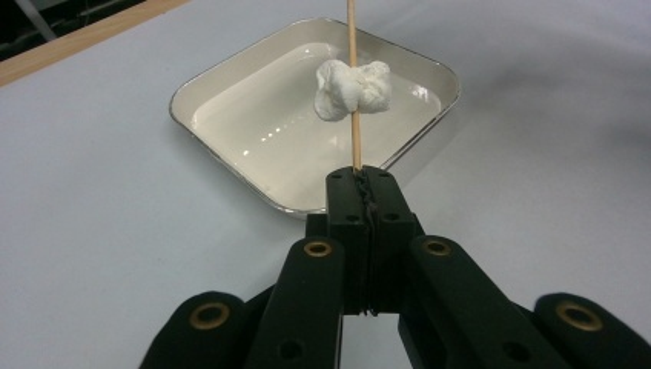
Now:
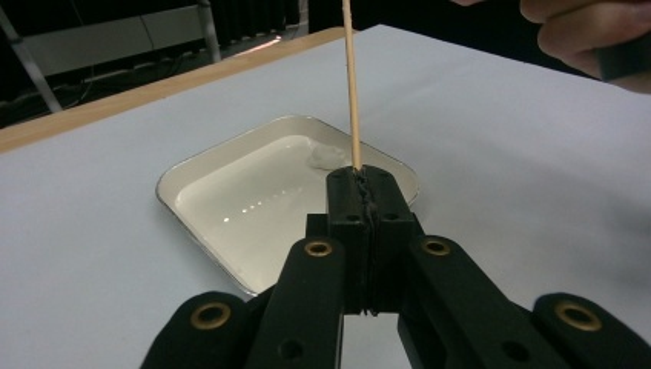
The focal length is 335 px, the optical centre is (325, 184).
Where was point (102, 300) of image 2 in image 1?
[133, 225]
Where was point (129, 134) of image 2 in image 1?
[133, 55]
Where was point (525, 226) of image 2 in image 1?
[585, 126]
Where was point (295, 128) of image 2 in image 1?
[314, 33]
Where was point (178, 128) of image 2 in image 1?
[185, 44]
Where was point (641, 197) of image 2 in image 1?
out of view
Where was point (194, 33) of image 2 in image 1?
out of view
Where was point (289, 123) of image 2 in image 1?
[307, 28]
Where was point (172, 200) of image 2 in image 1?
[189, 121]
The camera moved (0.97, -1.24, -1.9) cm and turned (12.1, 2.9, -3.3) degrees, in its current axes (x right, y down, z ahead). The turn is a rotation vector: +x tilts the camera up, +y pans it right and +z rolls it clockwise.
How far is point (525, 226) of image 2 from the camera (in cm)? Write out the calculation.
Match in image 1: (585, 126)
Lens distortion: small
With the camera's turn undone = (585, 126) rotated by (-12.1, -2.9, 3.3) degrees = (557, 212)
Shift in x = 557 - 525 = 32 px
Pixels from centre = 557 - 325 = 232 px
Depth = (focal length * move right - pixels from centre * move ahead) / shift = (335 * 0.97 - 232 * (-1.9)) / 32 = (324.95 - (-440.8)) / 32 = 765.75 / 32 = 23.9 cm
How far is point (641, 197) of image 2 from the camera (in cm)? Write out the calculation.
Match in image 1: out of view, so can't triangulate
Depth by eye ≈ 25.9 cm
